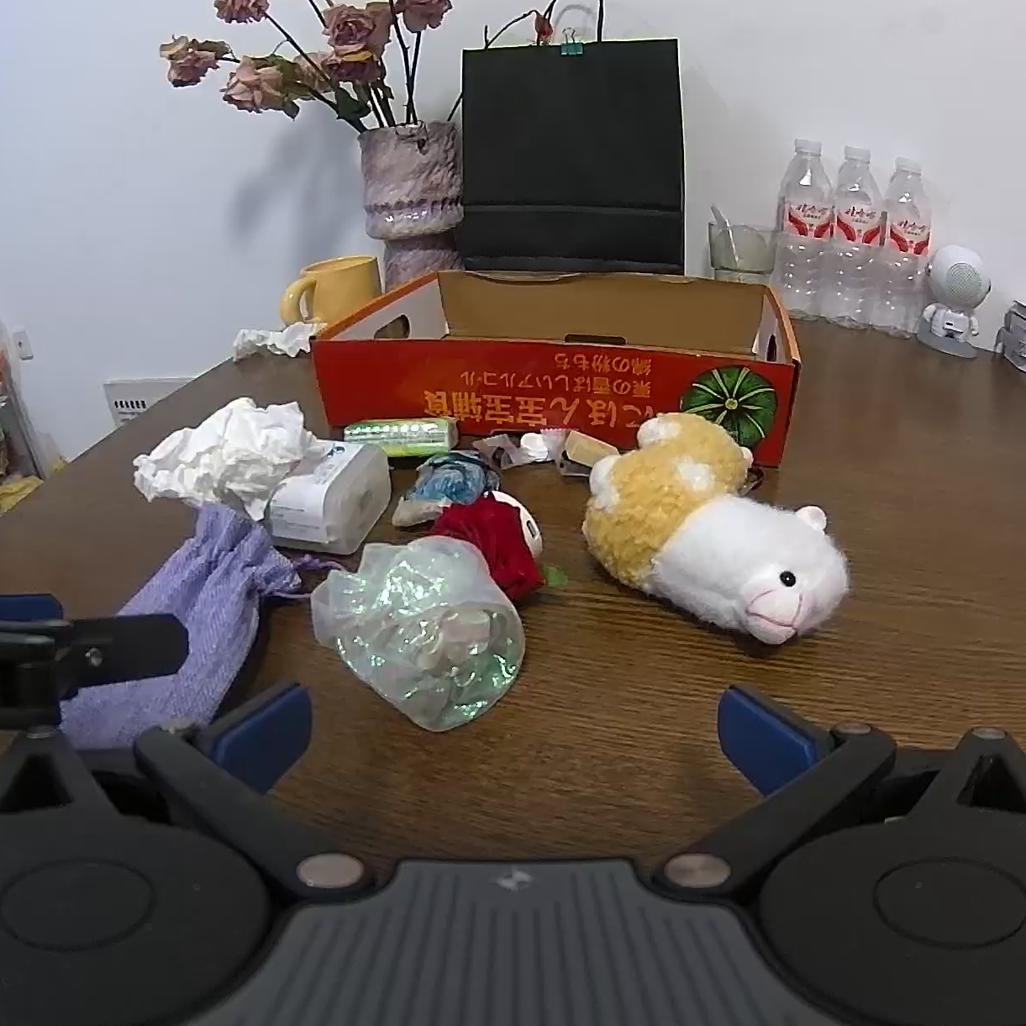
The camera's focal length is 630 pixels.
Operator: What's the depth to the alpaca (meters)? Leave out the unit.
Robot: 0.243
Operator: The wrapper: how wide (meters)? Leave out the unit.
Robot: 0.074
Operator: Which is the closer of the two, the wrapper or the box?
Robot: wrapper
